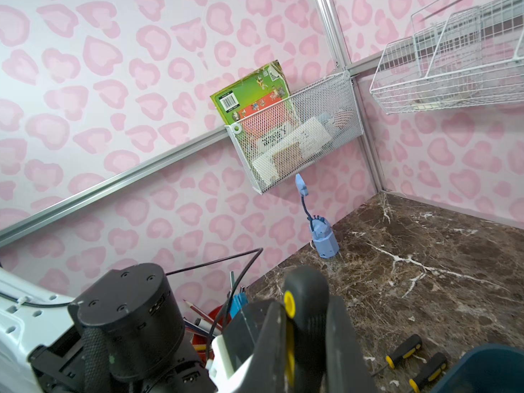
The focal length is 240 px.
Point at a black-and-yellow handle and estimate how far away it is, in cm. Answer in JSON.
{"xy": [411, 344], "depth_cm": 36.4}
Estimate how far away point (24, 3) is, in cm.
47.4
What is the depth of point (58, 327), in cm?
22.7
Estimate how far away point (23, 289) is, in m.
0.243
